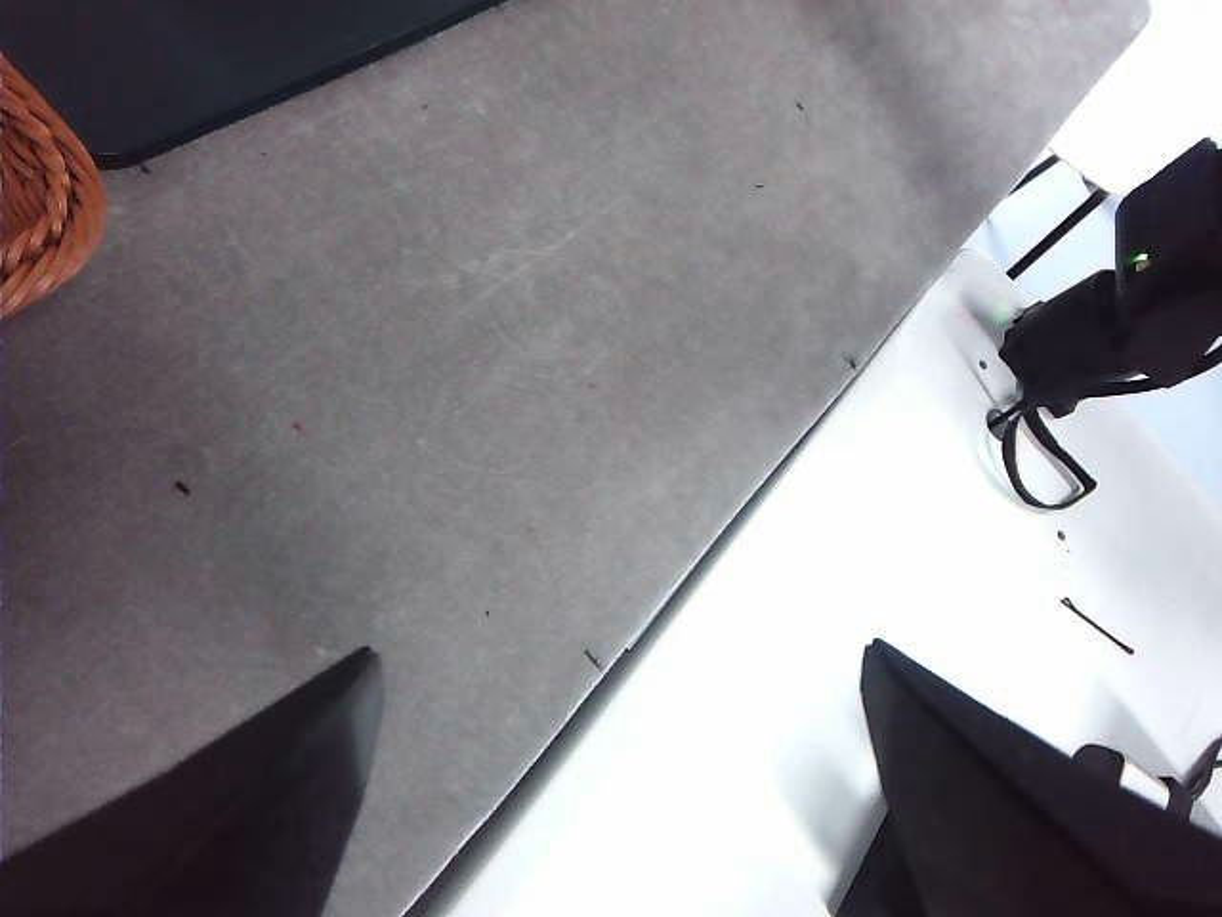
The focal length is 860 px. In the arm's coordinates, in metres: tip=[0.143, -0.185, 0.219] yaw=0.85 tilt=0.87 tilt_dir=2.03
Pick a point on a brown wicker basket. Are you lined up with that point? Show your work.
Brown wicker basket: pixel (52, 195)
Where the gripper would land if lowered straight down: (387, 779)
Gap right in the image ≈ -0.120 m
Gap up in the image ≈ 0.142 m
Image right, in the arm's axes = (cos(yaw), sin(yaw)) = (cos(0.85), sin(0.85)) = (0.660, 0.751)
Image up, in the arm's axes = (-sin(yaw), cos(yaw)) = (-0.751, 0.660)
Move = gap right * image right + gap up * image up = -0.120 * (0.660, 0.751) + 0.142 * (-0.751, 0.660) = (-0.186, 0.004) m
New position = tip + move = (0.143, -0.185) + (-0.186, 0.004) = (-0.043, -0.181) m
Distance to move = sqrt((-0.186)^2 + 0.004^2) = 0.186 m
Lined up (within 0.02 m)? 0.186 >= 0.02, so no
